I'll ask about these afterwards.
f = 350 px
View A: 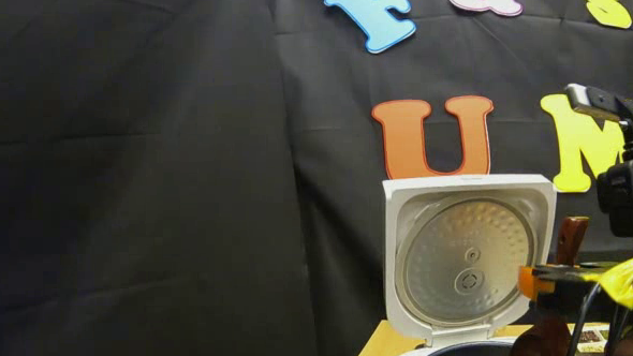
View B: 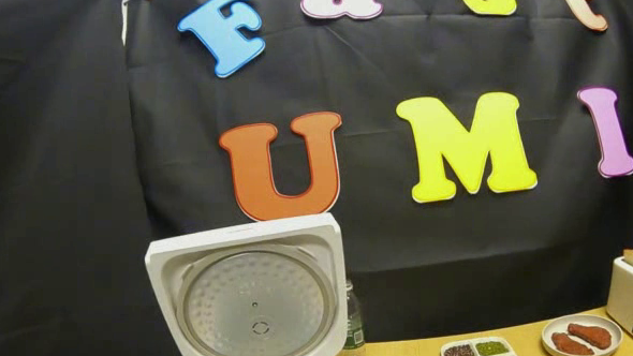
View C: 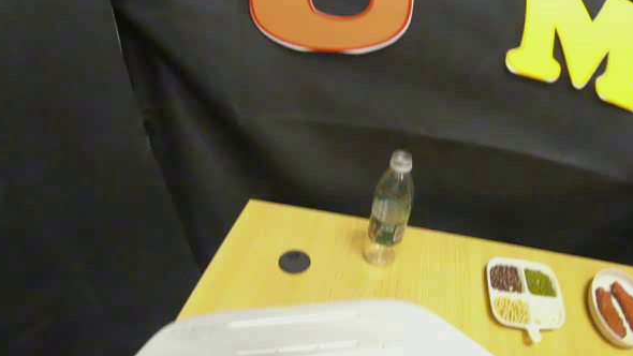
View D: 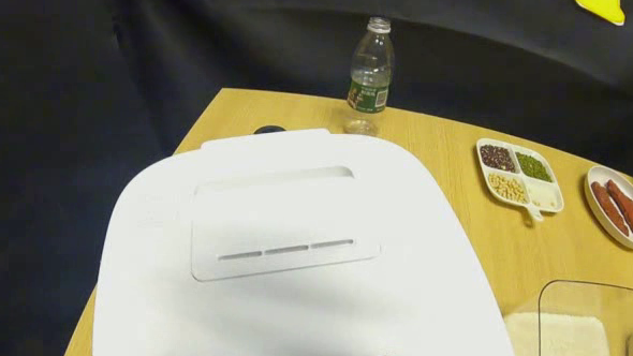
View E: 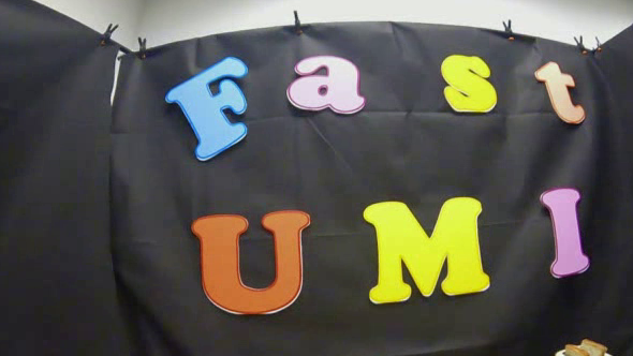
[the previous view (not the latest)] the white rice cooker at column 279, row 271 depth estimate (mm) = 176
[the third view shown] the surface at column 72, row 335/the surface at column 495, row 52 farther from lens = surface at column 72, row 335
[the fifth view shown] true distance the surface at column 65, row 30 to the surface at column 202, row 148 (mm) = 617
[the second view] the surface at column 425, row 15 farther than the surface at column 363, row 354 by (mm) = 198
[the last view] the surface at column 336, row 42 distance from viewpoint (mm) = 999
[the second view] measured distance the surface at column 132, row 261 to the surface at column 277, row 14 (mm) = 835
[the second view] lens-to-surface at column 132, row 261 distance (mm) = 741
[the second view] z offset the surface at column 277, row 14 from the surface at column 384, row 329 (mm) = 119
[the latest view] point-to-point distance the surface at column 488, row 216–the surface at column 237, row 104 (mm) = 761
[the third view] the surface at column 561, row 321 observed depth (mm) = 380
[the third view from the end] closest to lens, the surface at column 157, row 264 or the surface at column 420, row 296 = surface at column 420, row 296
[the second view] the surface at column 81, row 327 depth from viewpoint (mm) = 570
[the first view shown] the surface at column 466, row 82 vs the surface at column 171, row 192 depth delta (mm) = 137
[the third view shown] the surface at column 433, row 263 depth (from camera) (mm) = 513
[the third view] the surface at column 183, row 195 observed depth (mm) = 757
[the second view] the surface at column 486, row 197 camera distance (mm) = 736
